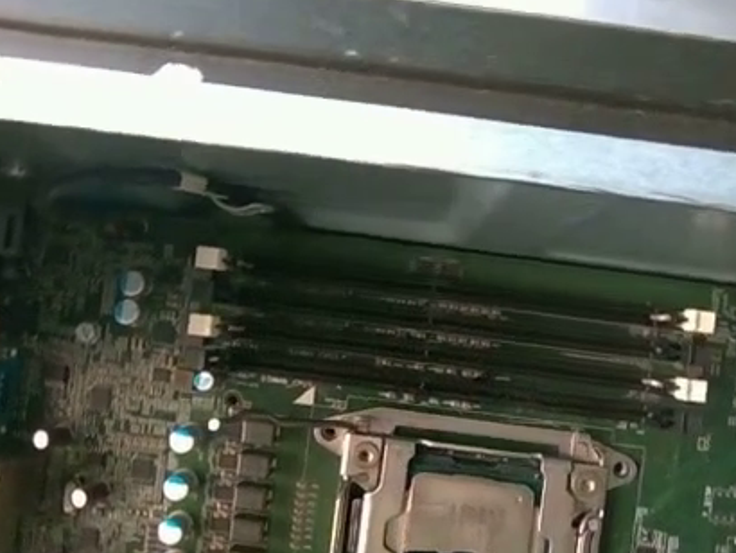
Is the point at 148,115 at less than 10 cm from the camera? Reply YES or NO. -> YES
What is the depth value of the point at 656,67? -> roughly 7.9 cm
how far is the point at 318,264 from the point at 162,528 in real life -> roughly 9.5 cm
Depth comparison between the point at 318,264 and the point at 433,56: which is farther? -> the point at 318,264
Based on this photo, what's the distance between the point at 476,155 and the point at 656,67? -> roughly 2.2 cm
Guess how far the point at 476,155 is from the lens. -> roughly 8.0 cm
